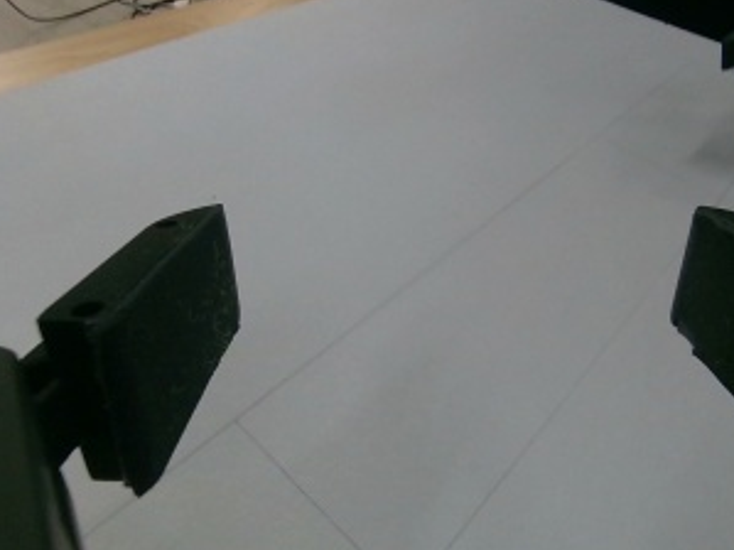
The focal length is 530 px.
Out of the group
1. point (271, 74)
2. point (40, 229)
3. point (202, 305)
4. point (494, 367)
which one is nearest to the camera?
point (202, 305)

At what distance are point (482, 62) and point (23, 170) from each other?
0.33 metres

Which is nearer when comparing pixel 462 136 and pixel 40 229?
pixel 40 229

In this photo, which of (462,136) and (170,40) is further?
(170,40)

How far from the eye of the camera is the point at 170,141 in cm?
33.9

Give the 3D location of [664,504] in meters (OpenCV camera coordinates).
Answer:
(0.112, 0.087, 0.189)

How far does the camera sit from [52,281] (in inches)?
10.23

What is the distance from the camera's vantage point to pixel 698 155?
353 millimetres

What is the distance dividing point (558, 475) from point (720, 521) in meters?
0.06

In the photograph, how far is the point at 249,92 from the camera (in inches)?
14.99

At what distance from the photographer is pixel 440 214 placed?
298 mm

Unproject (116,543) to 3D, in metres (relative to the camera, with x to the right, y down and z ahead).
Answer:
(-0.080, 0.086, 0.177)

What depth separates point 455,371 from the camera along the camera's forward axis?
227 mm

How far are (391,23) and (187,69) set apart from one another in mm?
184

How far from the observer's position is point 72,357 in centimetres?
6.8

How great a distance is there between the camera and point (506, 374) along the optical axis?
0.744 feet

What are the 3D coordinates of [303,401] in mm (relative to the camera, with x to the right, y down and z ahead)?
(-25, 50, 215)

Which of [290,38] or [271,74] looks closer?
[271,74]

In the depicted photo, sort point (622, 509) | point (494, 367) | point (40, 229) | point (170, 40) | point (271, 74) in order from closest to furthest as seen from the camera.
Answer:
point (622, 509)
point (494, 367)
point (40, 229)
point (271, 74)
point (170, 40)

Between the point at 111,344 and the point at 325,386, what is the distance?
0.16 meters

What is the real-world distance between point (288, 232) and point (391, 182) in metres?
0.07

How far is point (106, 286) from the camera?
74 mm

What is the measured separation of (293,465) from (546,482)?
0.310 feet
